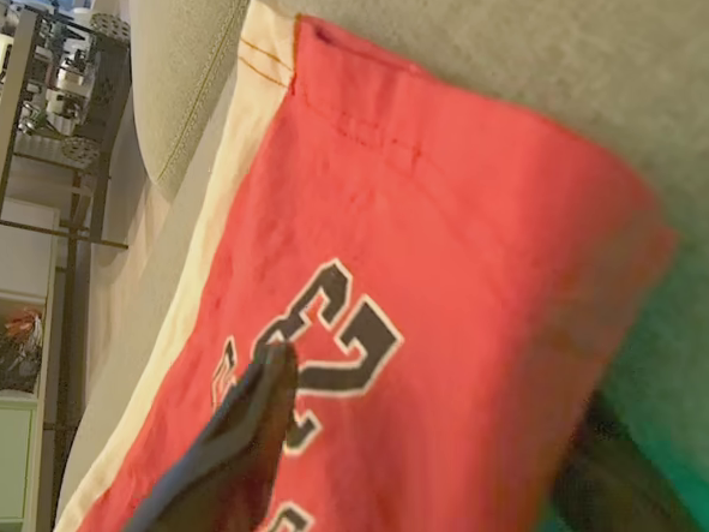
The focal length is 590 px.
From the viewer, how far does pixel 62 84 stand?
2809 millimetres

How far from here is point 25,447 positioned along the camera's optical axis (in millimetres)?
2104

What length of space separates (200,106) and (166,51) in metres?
0.058

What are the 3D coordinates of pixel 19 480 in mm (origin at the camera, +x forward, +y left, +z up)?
(2021, 1122, -724)

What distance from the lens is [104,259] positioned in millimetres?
2501

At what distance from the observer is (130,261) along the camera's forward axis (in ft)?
7.042

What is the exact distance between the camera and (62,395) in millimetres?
2619

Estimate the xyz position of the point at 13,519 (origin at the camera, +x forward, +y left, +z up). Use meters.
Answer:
(1.943, 1.105, -0.824)

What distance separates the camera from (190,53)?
19.63 inches

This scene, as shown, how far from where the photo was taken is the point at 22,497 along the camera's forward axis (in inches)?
78.36

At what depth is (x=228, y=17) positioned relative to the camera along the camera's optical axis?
0.468 metres

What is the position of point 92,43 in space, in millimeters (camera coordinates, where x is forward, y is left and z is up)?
(2810, 1166, 992)

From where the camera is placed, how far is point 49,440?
2.245m
